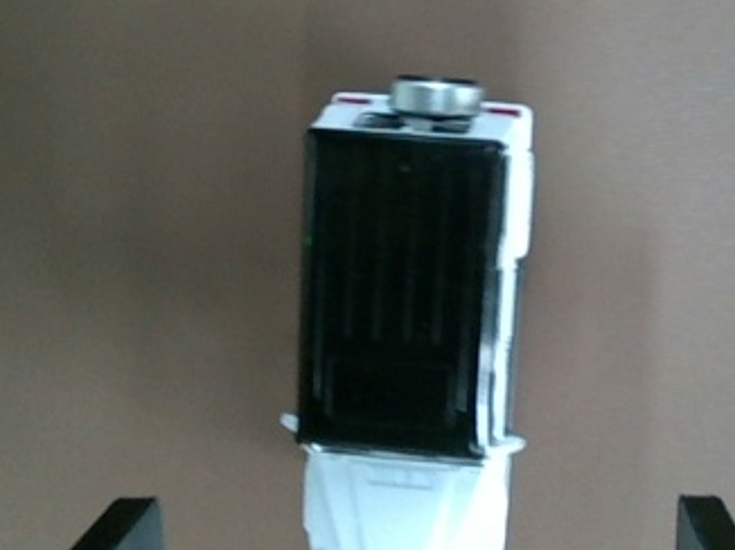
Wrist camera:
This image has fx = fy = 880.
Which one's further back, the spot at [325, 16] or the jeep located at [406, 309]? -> spot at [325, 16]
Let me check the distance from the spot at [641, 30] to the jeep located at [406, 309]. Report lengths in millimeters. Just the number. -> 97
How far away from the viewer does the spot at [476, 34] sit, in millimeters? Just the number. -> 215
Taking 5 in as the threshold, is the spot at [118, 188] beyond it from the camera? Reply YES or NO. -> YES
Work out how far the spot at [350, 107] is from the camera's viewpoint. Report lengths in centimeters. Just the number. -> 18.2
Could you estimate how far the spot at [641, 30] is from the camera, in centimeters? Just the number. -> 20.7
